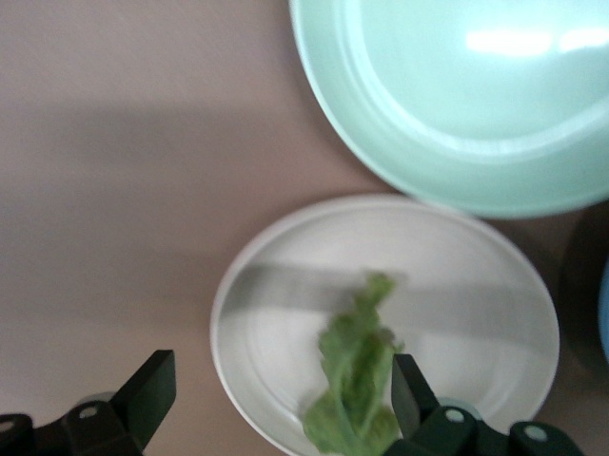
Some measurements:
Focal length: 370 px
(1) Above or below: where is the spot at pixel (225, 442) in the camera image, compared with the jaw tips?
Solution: Below.
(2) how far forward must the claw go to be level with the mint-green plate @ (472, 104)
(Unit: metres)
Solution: About 0.026 metres.
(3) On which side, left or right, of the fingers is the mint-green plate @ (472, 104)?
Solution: Right.
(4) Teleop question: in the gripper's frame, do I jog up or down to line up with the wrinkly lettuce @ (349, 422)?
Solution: Down.
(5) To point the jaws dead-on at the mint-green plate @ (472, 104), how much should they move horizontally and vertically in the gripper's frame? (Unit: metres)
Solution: Right by 0.091 metres / up by 0.123 metres.
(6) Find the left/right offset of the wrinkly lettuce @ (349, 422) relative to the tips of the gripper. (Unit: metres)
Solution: Right by 0.034 metres.
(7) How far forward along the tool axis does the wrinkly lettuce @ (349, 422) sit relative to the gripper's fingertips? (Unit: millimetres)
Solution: About 41 millimetres.
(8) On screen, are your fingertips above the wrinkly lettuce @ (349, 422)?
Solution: Yes.
